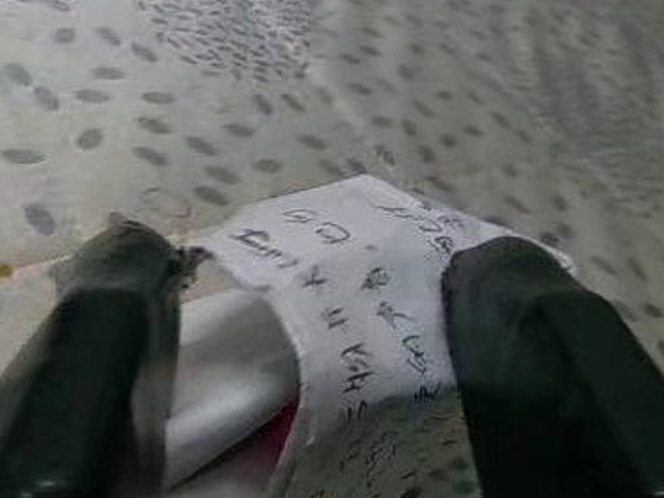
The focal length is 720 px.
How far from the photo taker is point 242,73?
22.0cm

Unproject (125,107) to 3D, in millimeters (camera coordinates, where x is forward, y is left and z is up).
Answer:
(184, 54, 37)

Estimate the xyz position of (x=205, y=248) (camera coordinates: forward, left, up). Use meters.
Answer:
(0.107, 0.019, 0.000)

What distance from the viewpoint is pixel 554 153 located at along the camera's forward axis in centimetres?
28.1

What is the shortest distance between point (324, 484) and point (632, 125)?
288 millimetres

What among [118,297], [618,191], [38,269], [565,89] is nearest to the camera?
[118,297]

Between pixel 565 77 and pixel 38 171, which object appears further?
pixel 565 77

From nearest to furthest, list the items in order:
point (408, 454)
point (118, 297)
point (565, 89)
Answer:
point (118, 297) → point (408, 454) → point (565, 89)

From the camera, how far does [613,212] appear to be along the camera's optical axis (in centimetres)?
27.1

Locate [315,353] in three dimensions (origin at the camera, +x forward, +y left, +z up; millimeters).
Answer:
(86, 2, -12)

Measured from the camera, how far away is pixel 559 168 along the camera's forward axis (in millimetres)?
275

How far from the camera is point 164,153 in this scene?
0.180 m

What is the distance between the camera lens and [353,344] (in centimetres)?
9.0

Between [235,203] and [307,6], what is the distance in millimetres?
121

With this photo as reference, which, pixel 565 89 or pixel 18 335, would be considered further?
pixel 565 89

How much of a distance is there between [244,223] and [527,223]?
0.143 m

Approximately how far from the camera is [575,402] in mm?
69

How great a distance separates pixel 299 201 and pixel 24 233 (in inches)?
2.35

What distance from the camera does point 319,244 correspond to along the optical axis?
105mm

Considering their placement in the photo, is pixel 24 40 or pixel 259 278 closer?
pixel 259 278

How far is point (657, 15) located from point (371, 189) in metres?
0.436

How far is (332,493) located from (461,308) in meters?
0.031

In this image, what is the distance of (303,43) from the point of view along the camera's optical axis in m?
0.250
